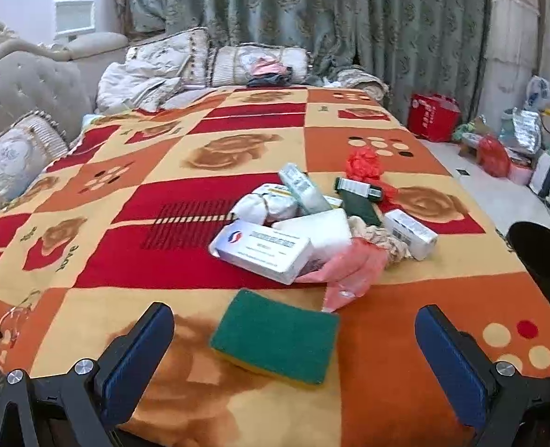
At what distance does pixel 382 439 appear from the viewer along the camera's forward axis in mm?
166

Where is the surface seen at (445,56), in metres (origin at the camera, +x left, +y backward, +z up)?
(-1.426, -1.841, 1.451)

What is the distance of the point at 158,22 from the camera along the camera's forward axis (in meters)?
1.704

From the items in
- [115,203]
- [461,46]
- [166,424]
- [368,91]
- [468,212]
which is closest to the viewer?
[166,424]

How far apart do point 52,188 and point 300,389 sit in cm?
81.8

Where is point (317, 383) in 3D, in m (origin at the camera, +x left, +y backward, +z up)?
(-0.030, -0.188, -0.118)

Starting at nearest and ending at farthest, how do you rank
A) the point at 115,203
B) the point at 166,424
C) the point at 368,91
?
the point at 166,424
the point at 115,203
the point at 368,91

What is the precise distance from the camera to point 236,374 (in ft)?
0.722

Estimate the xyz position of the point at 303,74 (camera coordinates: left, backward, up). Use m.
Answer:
(-0.160, -1.582, 0.907)

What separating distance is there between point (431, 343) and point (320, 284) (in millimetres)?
213

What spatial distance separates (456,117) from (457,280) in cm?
226.0

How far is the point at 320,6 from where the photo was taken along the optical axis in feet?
5.406

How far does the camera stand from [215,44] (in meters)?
1.774

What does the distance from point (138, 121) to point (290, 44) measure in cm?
129.9

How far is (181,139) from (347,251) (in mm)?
587

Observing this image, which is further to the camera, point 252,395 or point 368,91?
point 368,91

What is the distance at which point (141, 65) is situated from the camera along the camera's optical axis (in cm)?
160.6

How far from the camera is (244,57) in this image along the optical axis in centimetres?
161.4

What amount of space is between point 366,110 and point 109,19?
2.194 meters

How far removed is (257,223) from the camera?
1.060 ft

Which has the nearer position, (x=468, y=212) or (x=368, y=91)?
(x=468, y=212)

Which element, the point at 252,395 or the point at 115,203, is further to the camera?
the point at 115,203

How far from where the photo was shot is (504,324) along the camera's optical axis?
227 millimetres
